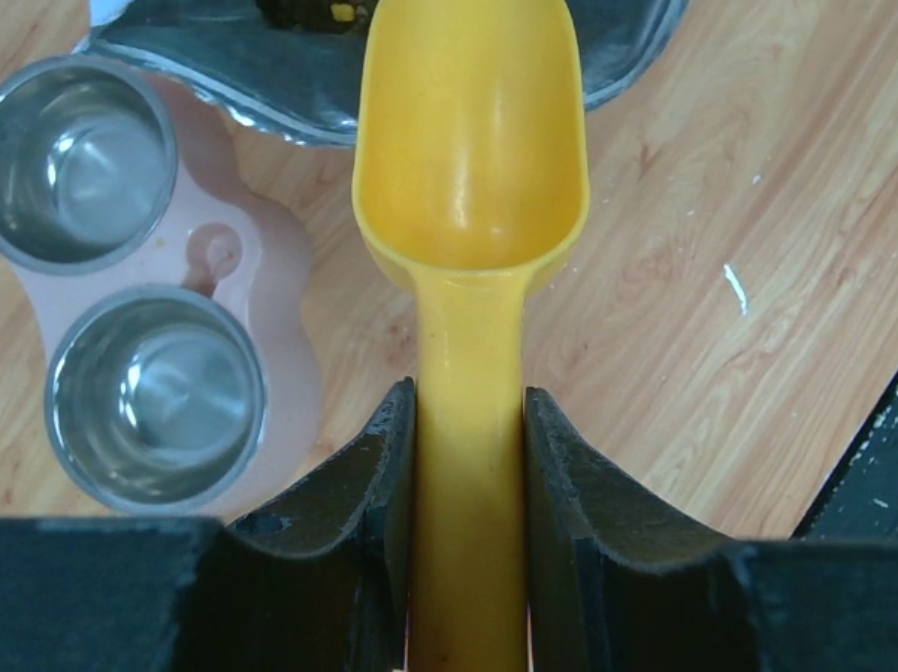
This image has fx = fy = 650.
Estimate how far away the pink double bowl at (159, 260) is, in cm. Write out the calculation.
Physical span ≈ 16.4 cm
Opposite edges: (37, 322), (303, 230)
Span in pixels = √((303 − 37)² + (322 − 230)²) = 281 px
Distance from the camera = focal length × physical span / span in pixels = 650 × 16.4 / 281 = 37.9 cm
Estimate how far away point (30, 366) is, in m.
0.431
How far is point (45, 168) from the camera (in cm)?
41.2
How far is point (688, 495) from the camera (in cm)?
40.4
